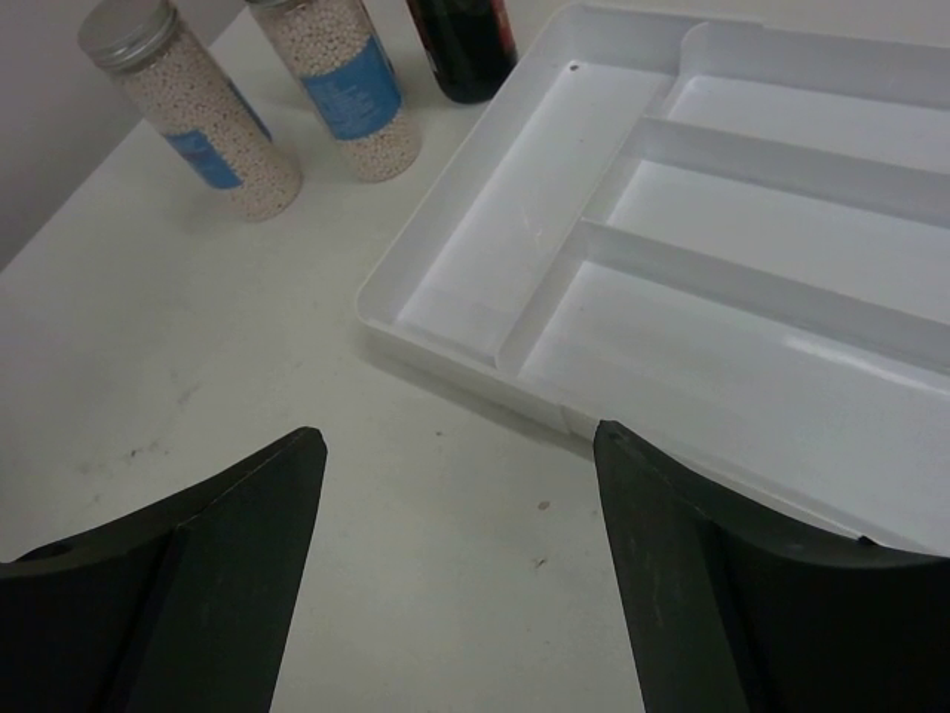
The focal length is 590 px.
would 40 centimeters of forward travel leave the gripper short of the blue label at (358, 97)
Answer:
No
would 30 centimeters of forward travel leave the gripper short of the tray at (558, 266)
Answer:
No
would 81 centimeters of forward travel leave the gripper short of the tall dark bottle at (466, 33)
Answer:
No
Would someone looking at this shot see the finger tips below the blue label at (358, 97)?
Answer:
Yes
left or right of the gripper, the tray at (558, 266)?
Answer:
right
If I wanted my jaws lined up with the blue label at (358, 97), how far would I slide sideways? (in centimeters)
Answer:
left 6.8
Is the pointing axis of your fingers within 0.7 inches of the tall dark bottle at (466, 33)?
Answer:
No
